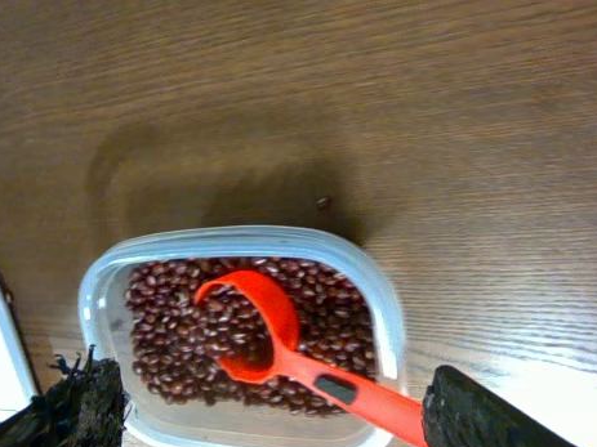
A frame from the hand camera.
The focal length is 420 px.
1. How far to the left or right of where the gripper is pointing is the bowl @ (230, 432)?
left 27 mm
2. How far is the orange scoop from where the picture was taken?
172 mm
3. What's the depth to the bowl @ (230, 432)?
224 mm
4. With depth held fixed, what translation aligns the gripper with the orange scoop?
right 45 mm; down 68 mm
